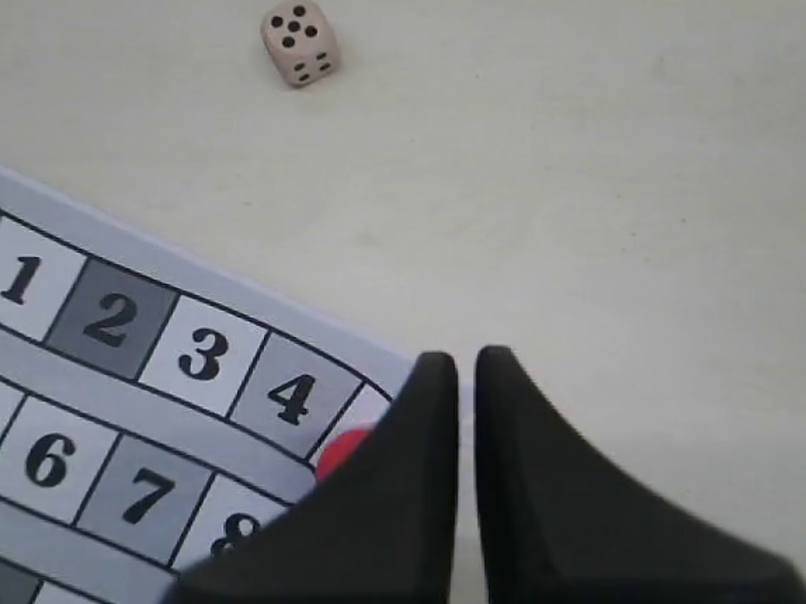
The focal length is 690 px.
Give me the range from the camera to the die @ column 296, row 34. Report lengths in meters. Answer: Estimated at 0.32 m.
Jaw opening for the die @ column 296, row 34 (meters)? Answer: 0.03 m, roughly.
